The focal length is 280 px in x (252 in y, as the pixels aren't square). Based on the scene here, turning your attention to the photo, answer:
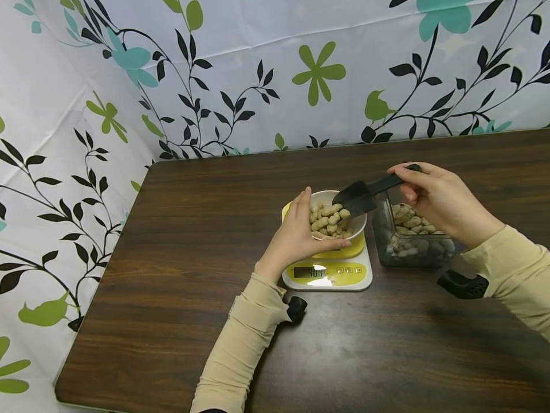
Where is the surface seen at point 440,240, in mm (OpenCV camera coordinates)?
(254, 59, 460)

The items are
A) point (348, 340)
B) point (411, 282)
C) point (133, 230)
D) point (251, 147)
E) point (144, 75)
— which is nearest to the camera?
point (348, 340)

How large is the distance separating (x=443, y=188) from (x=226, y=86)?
445mm

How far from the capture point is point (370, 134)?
0.69 meters

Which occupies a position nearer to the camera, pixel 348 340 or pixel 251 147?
pixel 348 340

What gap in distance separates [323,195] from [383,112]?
0.28 meters

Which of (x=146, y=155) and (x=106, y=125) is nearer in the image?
(x=106, y=125)

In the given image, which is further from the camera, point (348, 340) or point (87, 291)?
point (87, 291)

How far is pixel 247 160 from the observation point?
2.408 feet

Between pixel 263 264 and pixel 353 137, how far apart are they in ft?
1.48

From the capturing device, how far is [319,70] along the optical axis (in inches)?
21.79

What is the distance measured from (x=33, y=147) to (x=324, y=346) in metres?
0.59

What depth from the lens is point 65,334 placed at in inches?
18.12

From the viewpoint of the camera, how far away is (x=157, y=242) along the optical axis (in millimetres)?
584

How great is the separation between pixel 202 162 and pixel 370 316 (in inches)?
22.16

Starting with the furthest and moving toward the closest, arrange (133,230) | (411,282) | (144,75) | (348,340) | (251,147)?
(251,147)
(133,230)
(144,75)
(411,282)
(348,340)

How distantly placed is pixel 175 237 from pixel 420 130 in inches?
24.52

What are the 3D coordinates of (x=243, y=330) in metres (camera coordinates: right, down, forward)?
(-0.043, 0.182, 0.364)

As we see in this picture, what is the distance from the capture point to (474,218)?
0.33 m

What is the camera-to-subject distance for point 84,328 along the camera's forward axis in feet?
1.59

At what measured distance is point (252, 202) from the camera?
0.63m

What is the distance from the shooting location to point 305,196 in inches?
18.12

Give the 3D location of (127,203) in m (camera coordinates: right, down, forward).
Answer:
(-0.362, -0.009, 0.644)
